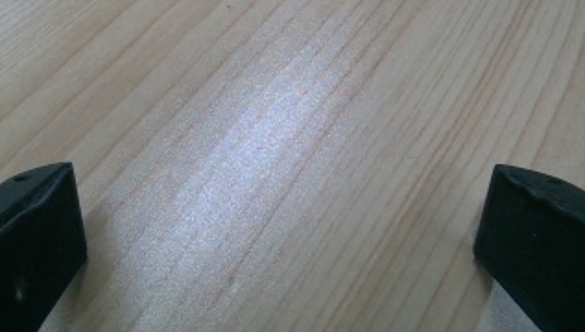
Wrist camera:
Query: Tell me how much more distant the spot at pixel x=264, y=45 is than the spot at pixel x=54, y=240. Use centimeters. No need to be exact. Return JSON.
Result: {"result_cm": 5}
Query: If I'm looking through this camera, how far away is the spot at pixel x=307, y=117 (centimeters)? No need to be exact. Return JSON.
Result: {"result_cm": 11}
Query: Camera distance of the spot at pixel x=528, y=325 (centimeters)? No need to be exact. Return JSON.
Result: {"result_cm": 9}
